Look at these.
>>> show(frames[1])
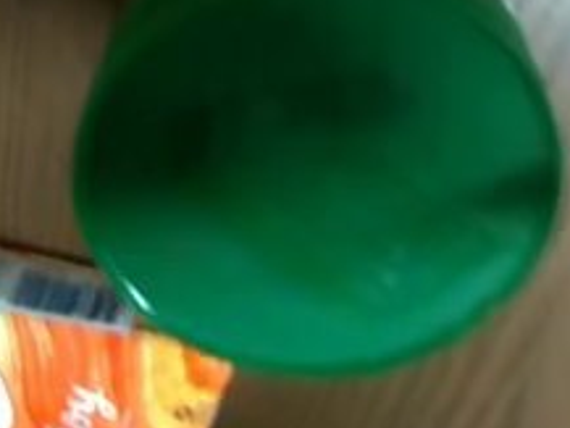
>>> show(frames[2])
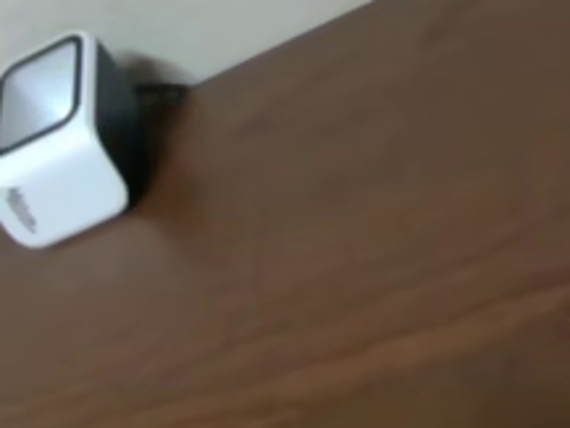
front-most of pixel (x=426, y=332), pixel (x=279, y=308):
pixel (x=426, y=332)
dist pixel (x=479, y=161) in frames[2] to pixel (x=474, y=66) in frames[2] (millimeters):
86
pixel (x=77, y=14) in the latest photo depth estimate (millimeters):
622
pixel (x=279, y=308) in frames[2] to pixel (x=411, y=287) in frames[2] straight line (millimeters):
67
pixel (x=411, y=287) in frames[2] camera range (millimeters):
363
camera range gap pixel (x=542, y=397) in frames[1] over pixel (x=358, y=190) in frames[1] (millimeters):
152
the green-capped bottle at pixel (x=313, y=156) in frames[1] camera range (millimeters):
104
